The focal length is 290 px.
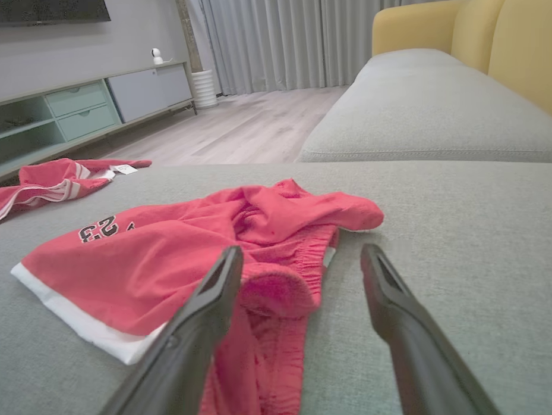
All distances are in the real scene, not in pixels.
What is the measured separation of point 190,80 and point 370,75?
223.0 centimetres

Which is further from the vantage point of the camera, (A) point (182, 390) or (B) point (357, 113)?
(B) point (357, 113)

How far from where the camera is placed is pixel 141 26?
288.2cm

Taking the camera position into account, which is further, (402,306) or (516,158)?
(516,158)

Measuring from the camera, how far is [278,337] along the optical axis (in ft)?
0.57

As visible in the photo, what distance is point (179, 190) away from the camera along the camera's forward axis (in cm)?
40.7

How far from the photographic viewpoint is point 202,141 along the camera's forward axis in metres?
2.17

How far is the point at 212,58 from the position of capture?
390.8 cm

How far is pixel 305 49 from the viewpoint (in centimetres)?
352.4

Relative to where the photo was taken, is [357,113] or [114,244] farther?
[357,113]

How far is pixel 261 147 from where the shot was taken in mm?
1833

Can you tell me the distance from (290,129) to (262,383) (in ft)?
6.78

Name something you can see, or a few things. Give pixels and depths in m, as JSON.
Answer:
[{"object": "garment", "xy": [154, 259], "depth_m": 0.209}]

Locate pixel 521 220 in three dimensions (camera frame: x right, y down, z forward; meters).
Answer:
(0.212, 0.010, 0.234)

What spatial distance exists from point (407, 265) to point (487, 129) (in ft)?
1.57

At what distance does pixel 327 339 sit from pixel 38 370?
203 millimetres

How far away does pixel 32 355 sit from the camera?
8.43 inches

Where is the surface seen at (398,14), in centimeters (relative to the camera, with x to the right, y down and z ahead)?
(97.3, -152.3, 233.3)
